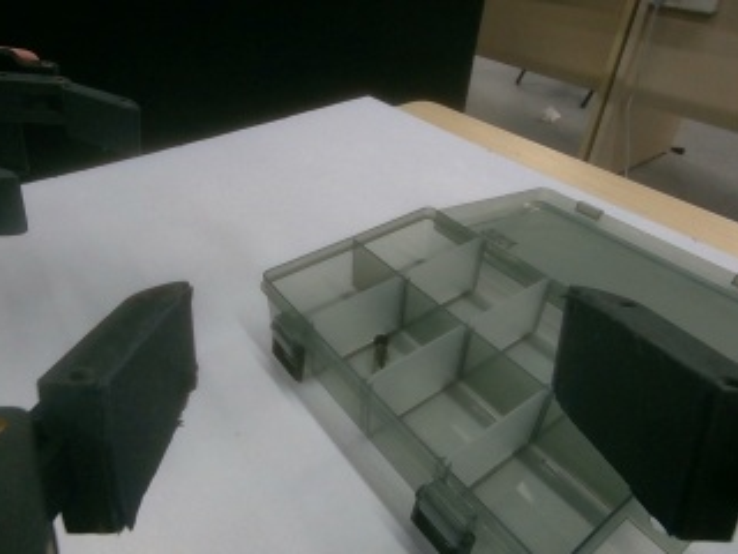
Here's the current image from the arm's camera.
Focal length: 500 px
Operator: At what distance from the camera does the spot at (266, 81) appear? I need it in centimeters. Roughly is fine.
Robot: 104 cm.
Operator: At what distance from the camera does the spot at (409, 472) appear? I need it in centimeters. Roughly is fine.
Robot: 22 cm.
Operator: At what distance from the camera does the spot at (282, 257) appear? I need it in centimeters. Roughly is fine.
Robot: 36 cm.
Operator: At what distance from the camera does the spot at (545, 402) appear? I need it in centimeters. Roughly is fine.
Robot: 23 cm.
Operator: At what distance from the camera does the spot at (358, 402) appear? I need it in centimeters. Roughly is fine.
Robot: 23 cm.
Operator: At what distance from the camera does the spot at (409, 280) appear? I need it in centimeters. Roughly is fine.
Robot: 28 cm.
